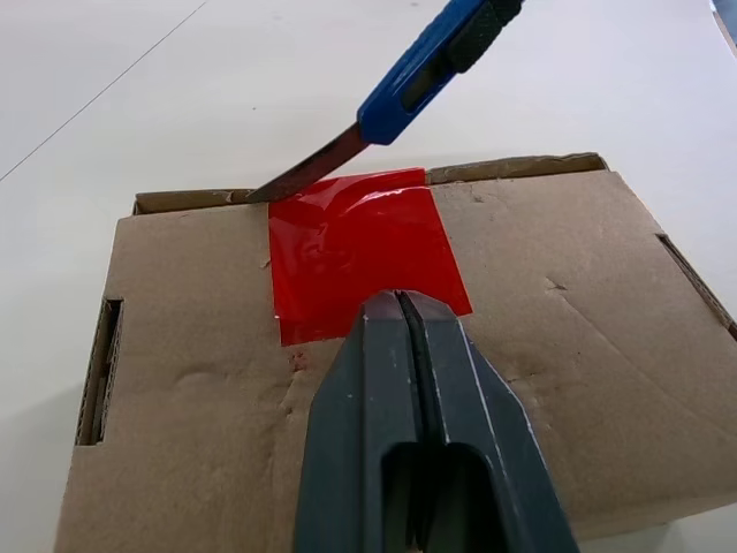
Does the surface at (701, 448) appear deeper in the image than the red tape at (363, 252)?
Nope.
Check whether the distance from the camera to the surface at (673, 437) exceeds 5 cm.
Yep.
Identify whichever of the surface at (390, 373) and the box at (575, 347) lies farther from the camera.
The box at (575, 347).
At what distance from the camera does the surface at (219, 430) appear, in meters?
About 0.088 m.
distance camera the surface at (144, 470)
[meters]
About 0.082 m.
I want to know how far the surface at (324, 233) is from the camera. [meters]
About 0.117 m.
